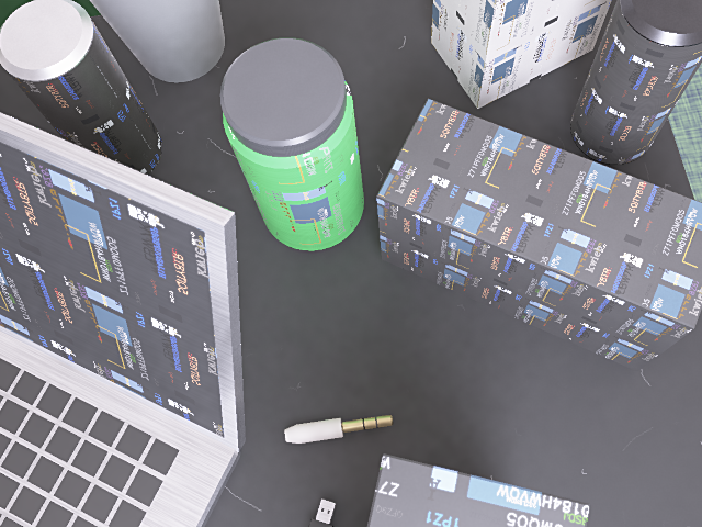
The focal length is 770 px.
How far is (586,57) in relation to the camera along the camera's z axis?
1.748 ft

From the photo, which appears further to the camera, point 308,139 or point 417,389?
point 417,389

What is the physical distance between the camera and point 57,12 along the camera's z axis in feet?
1.342

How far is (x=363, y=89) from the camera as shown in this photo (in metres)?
0.536

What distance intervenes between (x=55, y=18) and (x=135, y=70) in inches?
5.75

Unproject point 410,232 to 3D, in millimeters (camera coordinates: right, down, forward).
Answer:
(33, -17, 426)

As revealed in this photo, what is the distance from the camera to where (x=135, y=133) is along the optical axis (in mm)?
480

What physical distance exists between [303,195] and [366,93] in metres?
0.149

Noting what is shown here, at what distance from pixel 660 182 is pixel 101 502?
0.393 m

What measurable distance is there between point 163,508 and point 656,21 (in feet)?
1.206

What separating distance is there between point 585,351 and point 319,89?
0.738ft

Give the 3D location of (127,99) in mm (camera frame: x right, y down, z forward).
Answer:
(-134, -98, 460)

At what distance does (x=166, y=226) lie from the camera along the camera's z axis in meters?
0.306

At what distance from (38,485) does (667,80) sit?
16.34 inches

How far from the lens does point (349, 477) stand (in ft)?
1.468

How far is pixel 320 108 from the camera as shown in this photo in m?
0.372

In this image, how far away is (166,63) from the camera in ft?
1.705

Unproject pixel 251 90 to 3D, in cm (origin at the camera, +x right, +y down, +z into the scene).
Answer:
(-4.9, -8.5, 37.8)

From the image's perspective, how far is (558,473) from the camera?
17.36 inches
